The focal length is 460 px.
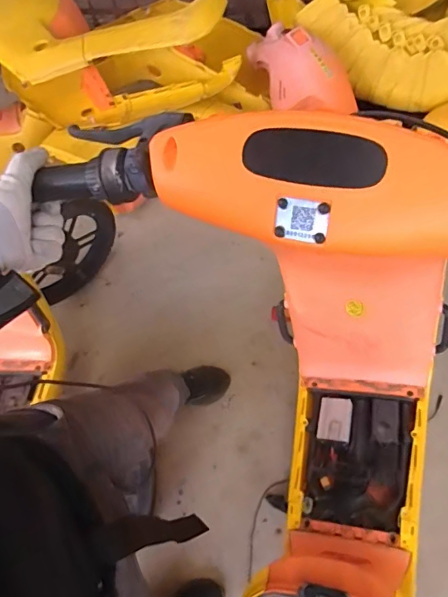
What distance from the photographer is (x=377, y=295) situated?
912mm

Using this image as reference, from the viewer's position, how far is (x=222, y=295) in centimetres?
151.0

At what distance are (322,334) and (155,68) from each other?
104.0 centimetres

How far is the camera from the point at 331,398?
1093mm

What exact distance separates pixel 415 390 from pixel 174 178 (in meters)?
0.825

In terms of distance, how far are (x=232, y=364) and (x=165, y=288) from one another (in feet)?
1.138

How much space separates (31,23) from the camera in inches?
57.51

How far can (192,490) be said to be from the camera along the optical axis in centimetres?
128.7

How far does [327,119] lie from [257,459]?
109.6 cm

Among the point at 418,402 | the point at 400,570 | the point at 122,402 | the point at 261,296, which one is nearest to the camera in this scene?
the point at 122,402

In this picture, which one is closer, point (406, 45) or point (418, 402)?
point (418, 402)

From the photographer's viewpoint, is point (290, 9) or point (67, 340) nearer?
point (67, 340)

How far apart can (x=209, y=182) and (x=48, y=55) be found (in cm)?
113.6

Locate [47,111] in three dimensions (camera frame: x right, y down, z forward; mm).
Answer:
(-589, -626, 1589)

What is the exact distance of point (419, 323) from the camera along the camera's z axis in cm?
92.6

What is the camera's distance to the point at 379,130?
36.0 centimetres

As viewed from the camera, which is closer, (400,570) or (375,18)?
(400,570)

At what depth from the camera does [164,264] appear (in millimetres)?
1576

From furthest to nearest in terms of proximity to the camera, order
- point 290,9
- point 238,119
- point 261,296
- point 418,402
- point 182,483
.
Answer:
1. point 290,9
2. point 261,296
3. point 182,483
4. point 418,402
5. point 238,119

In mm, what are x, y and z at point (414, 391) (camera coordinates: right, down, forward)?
(429, 209, 1031)

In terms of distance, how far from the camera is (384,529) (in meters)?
0.933

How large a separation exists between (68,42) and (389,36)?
0.923 m

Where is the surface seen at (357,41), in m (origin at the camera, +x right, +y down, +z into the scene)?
(0.405, -0.779, 1.412)
